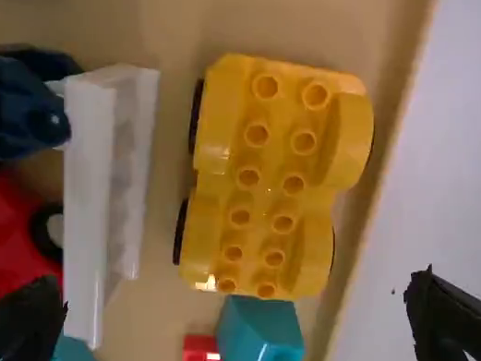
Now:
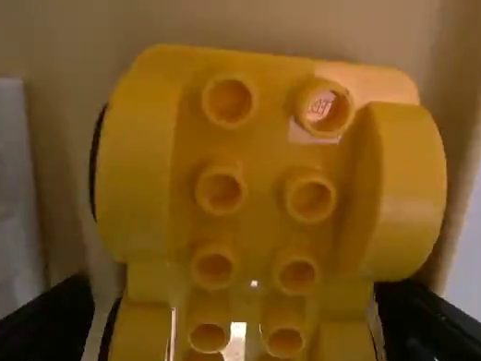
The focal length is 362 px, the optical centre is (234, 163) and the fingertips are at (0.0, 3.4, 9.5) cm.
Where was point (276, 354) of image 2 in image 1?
[277, 231]
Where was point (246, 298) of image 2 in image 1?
[263, 199]
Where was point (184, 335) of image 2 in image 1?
[226, 218]
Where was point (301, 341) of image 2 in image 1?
[292, 224]
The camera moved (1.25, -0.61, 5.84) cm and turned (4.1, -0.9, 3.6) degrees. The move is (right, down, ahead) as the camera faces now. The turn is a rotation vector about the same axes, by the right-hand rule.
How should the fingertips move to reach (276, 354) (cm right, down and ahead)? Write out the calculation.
Match in image 1: (277, 231)
Lens distortion: small
Corrected for the turn = (277, 231) rotated by (-4.1, 0.9, -3.6) degrees = (289, 255)
Parallax in y = 255 - 354 = -99 px
Pixels from centre = 255 - 163 = 92 px
Depth = (focal length * move down - pixels from centre * move ahead) / parallax = (362 * (-0.61) - 92 * 5.84) / (-99) = (-220.82 - 537.28) / (-99) = -758.1 / (-99) = 7.7 cm
Right of the camera = (x - centre x) * depth / focal length = (276 - 234) * 7.7 / 362 = 0.9 cm
Down from the camera = (y - centre y) * depth / focal length = (354 - 163) * 7.7 / 362 = 4.1 cm
Offset = (right, down, depth) - fingertips = (0.9, 4.1, 7.7) - (0.0, 3.4, 9.5) = (0.9, 0.7, -1.8) cm
Would closing now pinch that exact spot? yes
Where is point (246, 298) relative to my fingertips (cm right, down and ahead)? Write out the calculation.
Match in image 1: (263, 199)
Lens distortion: small
Corrected for the turn = (263, 199) rotated by (-4.1, 0.9, -3.6) degrees = (272, 223)
Parallax in y = 223 - 298 = -75 px
Pixels from centre = 223 - 163 = 60 px
Depth = (focal length * move down - pixels from centre * move ahead) / parallax = (362 * (-0.61) - 60 * 5.84) / (-75) = (-220.82 - 350.4) / (-75) = -571.22 / (-75) = 7.6 cm
Right of the camera = (x - centre x) * depth / focal length = (246 - 234) * 7.6 / 362 = 0.3 cm
Down from the camera = (y - centre y) * depth / focal length = (298 - 163) * 7.6 / 362 = 2.8 cm
Offset = (right, down, depth) - fingertips = (0.3, 2.8, 7.6) - (0.0, 3.4, 9.5) = (0.3, -0.6, -1.9) cm
Would closing now pinch that exact spot? maybe
